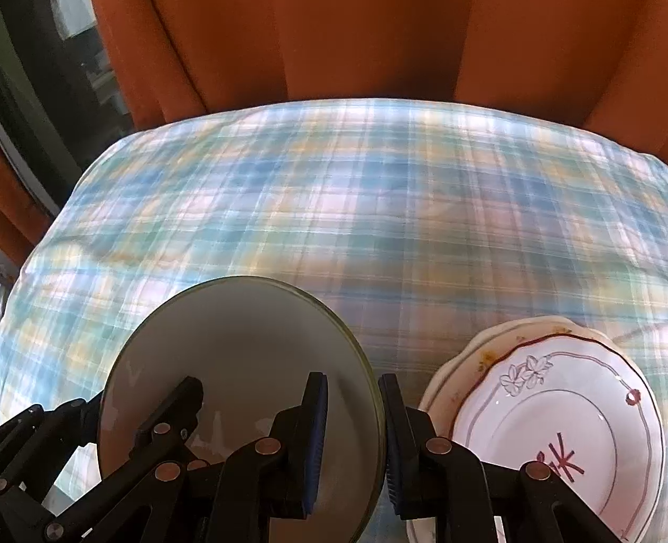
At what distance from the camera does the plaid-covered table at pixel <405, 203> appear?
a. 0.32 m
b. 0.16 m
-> a
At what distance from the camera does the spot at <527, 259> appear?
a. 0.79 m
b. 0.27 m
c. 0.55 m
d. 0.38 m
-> b
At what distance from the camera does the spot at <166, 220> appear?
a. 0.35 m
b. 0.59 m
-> a
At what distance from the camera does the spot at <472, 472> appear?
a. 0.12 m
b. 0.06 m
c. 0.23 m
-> b
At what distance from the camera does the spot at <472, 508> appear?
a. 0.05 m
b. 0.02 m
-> a
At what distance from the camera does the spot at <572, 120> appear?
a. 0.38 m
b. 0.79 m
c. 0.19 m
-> a
